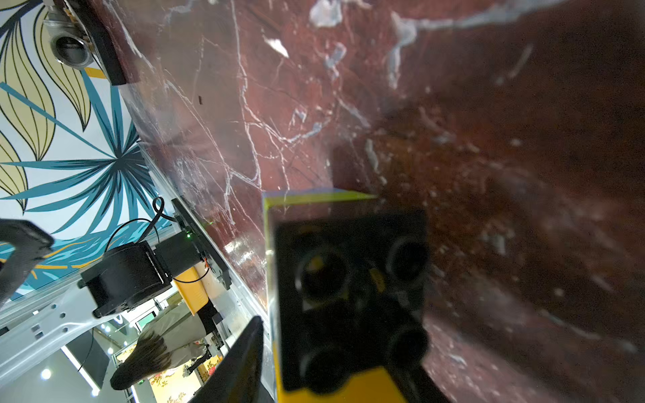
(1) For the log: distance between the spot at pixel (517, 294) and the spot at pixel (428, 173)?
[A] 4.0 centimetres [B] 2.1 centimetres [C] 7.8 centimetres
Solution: [A] 4.0 centimetres
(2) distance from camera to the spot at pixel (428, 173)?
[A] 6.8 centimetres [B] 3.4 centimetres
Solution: [A] 6.8 centimetres
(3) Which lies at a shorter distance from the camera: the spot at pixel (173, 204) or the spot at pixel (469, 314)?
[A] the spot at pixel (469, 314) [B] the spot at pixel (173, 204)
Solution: [A] the spot at pixel (469, 314)
